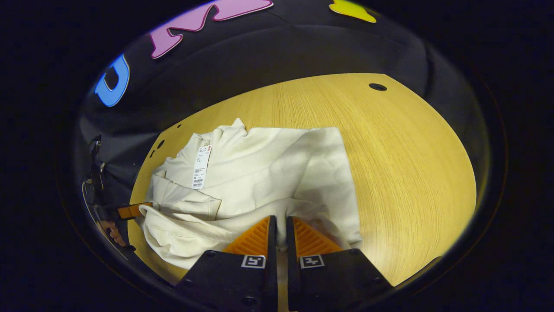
the spot at pixel x=382, y=186 observed depth ... 13.7 cm.
the spot at pixel x=258, y=102 observed depth ... 37.0 cm.
distance from camera to the spot at pixel x=214, y=159 ... 25.5 cm.
depth margin the spot at pixel x=241, y=90 over the spot at pixel x=321, y=226 ... 31.3 cm.
camera depth of the spot at pixel x=287, y=232 ... 10.3 cm.
